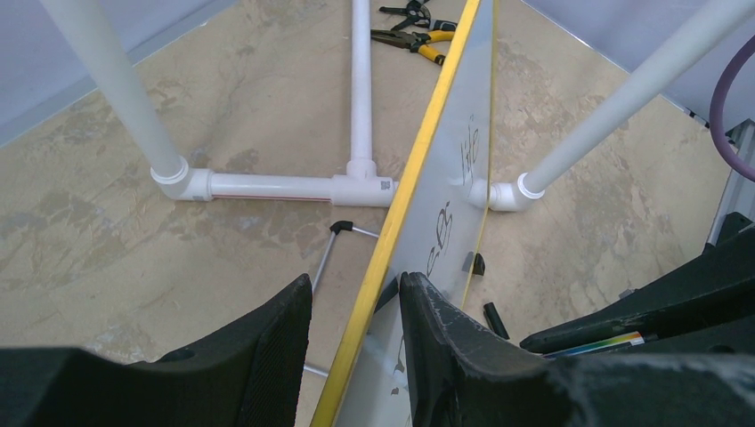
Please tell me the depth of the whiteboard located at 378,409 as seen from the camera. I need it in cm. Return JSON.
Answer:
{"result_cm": 16.1}
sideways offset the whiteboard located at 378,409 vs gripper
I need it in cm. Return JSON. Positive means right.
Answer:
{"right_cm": 0.6}
